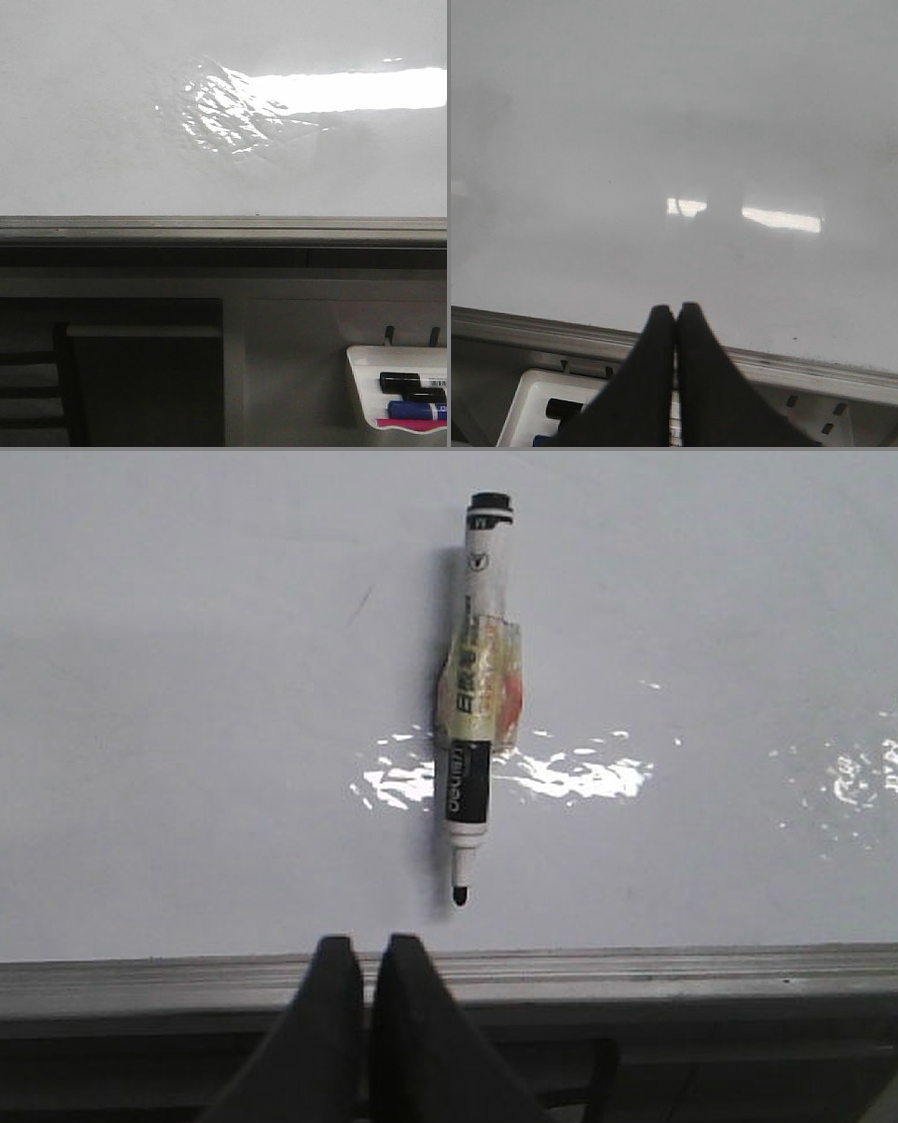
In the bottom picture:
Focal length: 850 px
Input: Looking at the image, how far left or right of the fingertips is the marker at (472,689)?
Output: 3.6 cm right.
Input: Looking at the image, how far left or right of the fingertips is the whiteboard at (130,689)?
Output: 7.9 cm left.
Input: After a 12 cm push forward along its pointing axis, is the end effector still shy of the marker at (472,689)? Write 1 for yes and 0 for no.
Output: 1
